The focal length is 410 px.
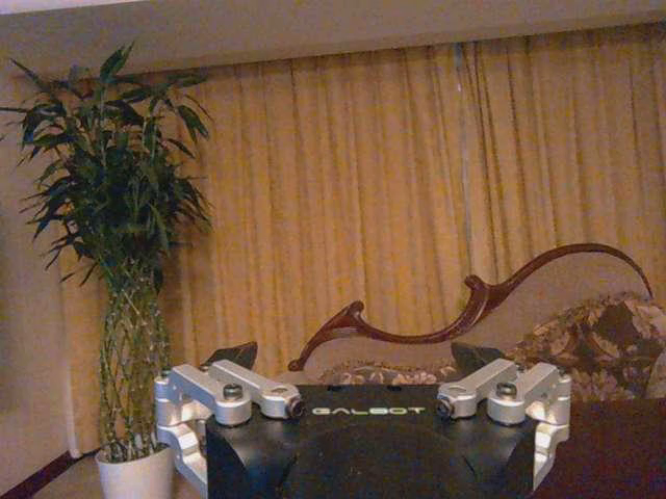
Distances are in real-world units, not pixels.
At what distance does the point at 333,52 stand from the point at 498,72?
1012 millimetres

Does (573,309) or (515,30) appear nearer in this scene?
(573,309)

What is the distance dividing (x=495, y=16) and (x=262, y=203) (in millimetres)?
1621

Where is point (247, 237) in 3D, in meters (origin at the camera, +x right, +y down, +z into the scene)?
(-0.529, -0.101, 2.492)

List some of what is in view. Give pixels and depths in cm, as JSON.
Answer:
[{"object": "tall bamboo-like plant", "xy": [114, 207], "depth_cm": 173.4}]

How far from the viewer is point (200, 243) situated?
2.494 meters

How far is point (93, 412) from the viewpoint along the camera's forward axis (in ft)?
8.156

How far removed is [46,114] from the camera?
1.872 metres

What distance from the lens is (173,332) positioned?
244.8 centimetres

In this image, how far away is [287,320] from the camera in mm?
2490

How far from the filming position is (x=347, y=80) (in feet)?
8.142

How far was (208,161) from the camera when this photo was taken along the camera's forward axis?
250.6cm

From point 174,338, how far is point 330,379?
1211 mm

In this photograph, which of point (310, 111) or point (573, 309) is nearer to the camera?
point (573, 309)

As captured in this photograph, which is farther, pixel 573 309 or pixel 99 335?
pixel 99 335

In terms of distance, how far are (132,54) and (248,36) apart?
0.641 m

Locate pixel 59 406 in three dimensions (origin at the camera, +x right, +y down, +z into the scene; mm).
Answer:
(-1640, 916, 2425)

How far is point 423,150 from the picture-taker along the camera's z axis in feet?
8.038
